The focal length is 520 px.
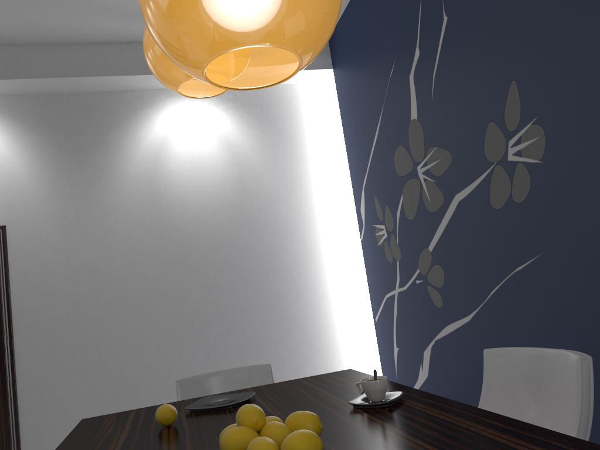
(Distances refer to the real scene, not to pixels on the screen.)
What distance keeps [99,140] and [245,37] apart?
4185 millimetres

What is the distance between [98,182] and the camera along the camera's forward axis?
4.54m

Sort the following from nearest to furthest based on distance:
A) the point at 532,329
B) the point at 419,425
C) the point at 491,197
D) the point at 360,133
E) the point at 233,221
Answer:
the point at 419,425
the point at 532,329
the point at 491,197
the point at 360,133
the point at 233,221

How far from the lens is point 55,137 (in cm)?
452

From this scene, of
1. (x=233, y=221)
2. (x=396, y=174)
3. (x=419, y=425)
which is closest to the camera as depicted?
(x=419, y=425)

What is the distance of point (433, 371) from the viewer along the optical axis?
362 centimetres

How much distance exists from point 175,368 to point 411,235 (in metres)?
2.30

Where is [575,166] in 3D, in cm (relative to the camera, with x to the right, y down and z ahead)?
(116, -25, 219)

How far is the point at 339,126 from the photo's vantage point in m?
5.17

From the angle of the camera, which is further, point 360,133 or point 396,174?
point 360,133

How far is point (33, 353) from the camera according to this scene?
165 inches

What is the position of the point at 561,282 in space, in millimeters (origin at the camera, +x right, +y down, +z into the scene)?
(1178, 260, 2340)

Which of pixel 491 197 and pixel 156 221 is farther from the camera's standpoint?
pixel 156 221

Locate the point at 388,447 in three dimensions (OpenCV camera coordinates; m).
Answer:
(0.19, 0.48, 1.12)

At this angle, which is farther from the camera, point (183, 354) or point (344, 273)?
point (344, 273)

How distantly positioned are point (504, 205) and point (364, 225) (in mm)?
1954

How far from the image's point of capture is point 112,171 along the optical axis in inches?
181

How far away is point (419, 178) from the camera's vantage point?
351 centimetres

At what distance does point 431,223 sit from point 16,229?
3.35 m

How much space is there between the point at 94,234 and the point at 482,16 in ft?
11.3

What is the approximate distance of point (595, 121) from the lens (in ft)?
6.79

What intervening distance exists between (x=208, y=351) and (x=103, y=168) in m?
1.86

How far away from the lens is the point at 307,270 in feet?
15.9
